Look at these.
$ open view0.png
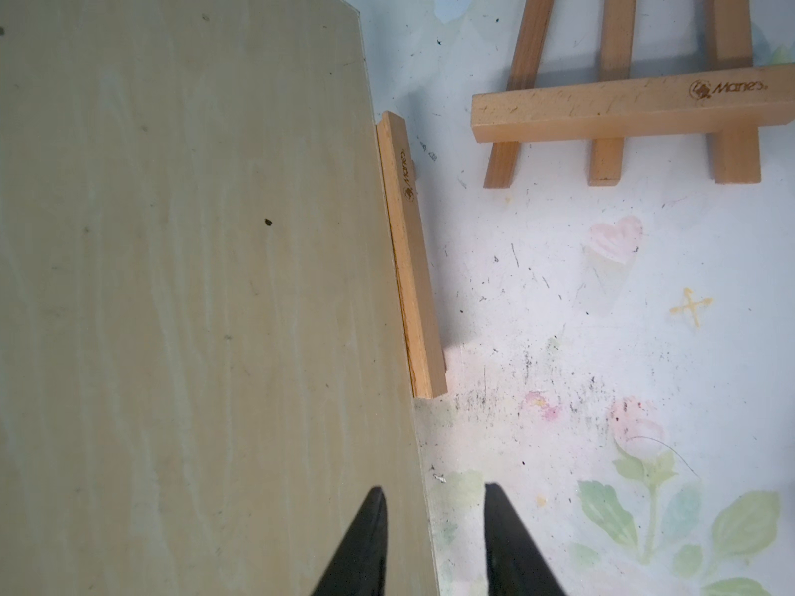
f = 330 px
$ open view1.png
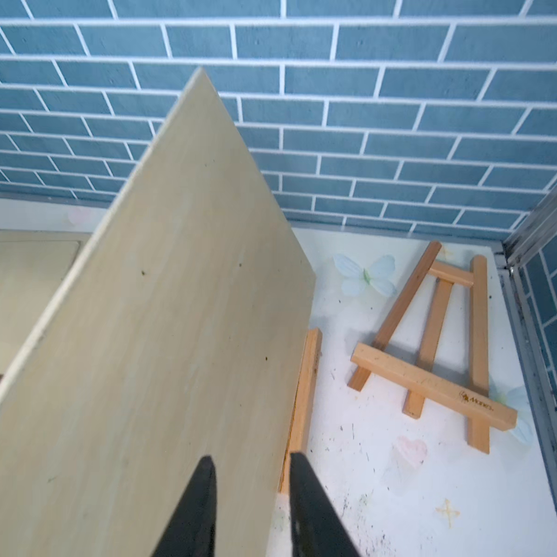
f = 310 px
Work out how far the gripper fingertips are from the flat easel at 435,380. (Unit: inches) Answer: 15.7 in
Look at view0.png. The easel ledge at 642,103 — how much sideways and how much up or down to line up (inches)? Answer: 5.3 in to the right, 4.0 in up
